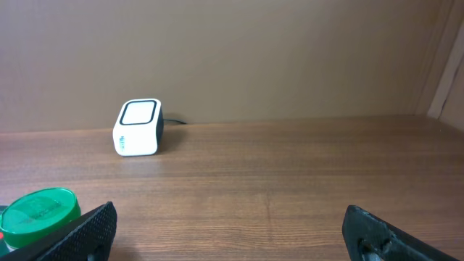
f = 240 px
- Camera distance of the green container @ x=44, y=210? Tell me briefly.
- Roughly 24.7 cm.
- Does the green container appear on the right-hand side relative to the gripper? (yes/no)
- No.
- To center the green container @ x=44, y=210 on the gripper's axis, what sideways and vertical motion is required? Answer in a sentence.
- Move the gripper 19.7 cm to the left and 10.9 cm down.
